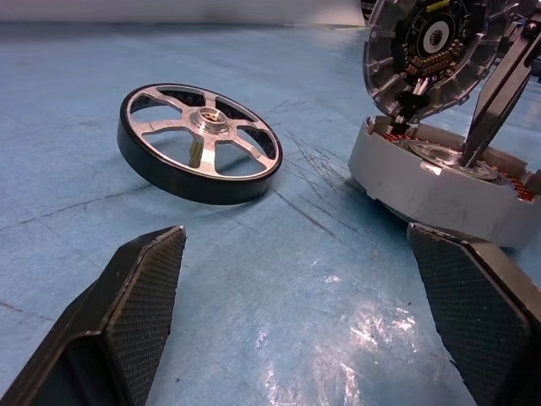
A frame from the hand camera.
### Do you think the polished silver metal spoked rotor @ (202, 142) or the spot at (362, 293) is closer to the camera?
spot at (362, 293)

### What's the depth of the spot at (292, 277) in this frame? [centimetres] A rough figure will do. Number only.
13

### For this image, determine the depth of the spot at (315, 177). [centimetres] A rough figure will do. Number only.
20

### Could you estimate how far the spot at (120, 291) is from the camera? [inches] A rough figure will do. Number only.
3

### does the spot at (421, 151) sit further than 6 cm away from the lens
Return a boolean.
true

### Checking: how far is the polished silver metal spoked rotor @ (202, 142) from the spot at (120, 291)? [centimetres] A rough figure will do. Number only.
11

